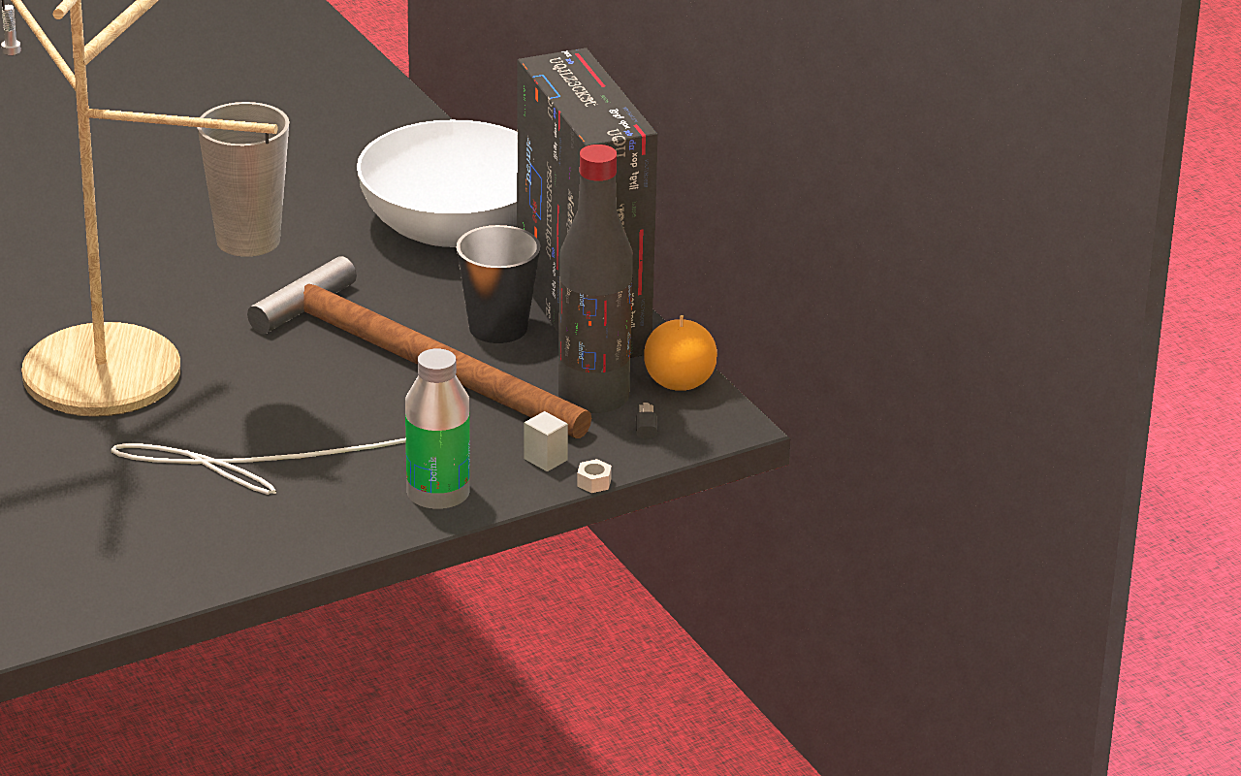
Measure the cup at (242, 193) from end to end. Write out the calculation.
Actual size ≈ 12.4 cm
Endpoints: (242, 102), (242, 255)
Size in pixels = 255 - 102 = 153 px
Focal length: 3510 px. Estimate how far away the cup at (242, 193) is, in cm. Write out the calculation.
Distance from the camera = focal length * actual size / size in pixels = 3510 * 12.4 / 153 = 284.5 cm
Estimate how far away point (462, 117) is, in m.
4.228
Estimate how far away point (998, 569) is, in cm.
336.9
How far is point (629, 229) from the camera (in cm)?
293.7
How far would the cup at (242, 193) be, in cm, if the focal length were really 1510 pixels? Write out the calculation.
Distance from the camera = focal length * actual size / size in pixels = 1510 * 12.4 / 153 = 122.4 cm
